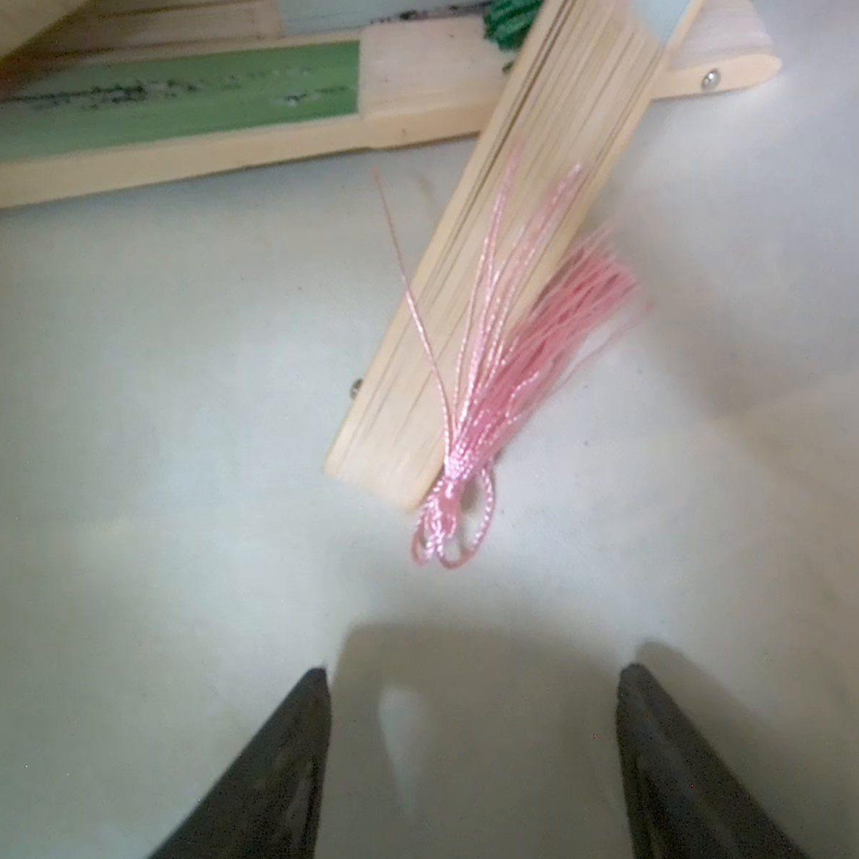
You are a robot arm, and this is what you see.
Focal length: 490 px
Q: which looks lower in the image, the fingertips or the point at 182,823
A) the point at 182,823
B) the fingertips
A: A) the point at 182,823
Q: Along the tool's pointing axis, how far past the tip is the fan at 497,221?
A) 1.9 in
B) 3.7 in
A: A) 1.9 in
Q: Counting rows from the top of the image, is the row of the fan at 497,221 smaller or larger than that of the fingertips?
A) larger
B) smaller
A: B) smaller
